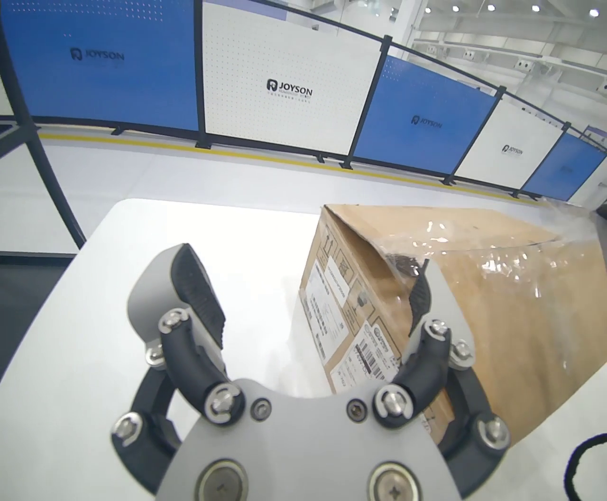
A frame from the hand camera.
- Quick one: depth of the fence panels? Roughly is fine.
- Approx. 187 centimetres.
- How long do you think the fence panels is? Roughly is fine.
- Approx. 146 centimetres.
